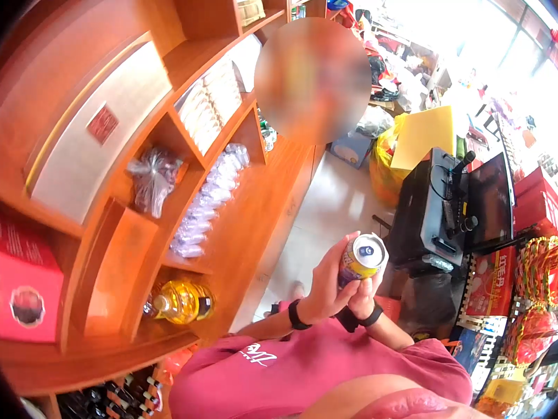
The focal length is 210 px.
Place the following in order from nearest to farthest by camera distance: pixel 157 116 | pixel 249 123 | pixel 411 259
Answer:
pixel 157 116
pixel 411 259
pixel 249 123

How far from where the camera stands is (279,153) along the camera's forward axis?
110.1 centimetres

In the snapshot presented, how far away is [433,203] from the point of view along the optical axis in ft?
2.511

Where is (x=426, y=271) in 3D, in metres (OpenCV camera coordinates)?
(0.717, 0.302, 0.827)

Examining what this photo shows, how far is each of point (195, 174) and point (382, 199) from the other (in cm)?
151.8

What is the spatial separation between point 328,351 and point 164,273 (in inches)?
31.37

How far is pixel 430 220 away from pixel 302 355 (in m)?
0.760

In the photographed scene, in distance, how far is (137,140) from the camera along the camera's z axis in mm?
317

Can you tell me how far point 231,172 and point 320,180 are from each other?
3.396 ft

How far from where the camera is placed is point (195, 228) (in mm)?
856

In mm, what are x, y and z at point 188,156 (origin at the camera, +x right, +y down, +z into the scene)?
(-283, -166, 612)

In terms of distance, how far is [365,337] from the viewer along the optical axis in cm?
39.0

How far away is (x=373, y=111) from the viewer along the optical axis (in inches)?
54.82

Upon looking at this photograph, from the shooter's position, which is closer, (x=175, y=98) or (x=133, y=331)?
(x=175, y=98)

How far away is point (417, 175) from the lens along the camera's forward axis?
983mm

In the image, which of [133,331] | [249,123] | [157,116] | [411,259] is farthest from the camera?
[249,123]

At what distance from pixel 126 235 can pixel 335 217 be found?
5.098 ft

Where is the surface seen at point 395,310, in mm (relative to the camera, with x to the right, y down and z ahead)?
(724, 631, 1082)

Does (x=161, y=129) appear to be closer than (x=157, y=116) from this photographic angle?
No

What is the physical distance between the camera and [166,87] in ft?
1.135

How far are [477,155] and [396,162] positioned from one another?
0.689 metres

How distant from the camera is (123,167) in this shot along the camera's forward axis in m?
0.309
